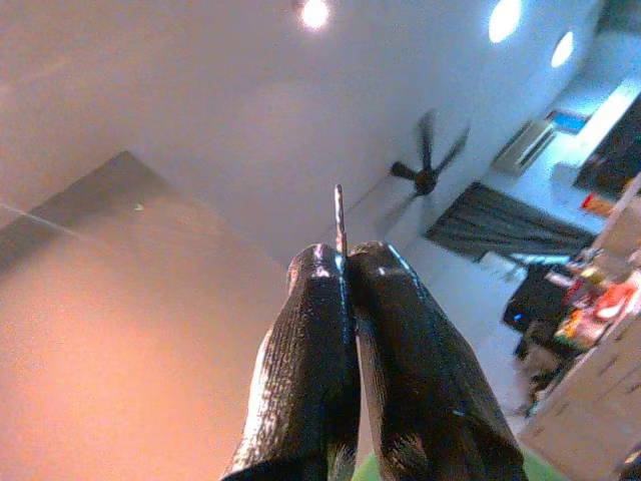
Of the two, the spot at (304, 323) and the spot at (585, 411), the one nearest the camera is the spot at (304, 323).
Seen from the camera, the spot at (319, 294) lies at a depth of 7 cm.
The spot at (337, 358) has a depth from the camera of 6 cm.
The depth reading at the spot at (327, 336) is 6 cm.
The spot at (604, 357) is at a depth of 86 cm.
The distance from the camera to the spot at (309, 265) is 8 cm.
